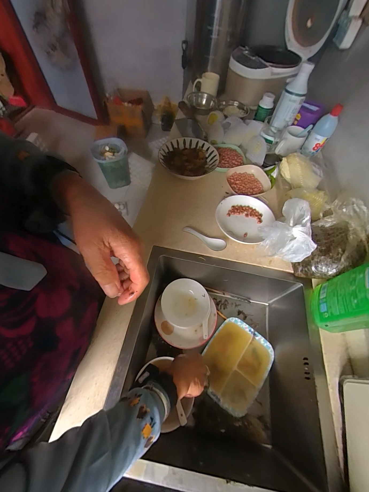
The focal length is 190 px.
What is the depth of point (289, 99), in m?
0.665
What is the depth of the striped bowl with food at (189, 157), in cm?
69.3
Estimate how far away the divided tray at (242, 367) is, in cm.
58.8
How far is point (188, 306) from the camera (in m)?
0.597
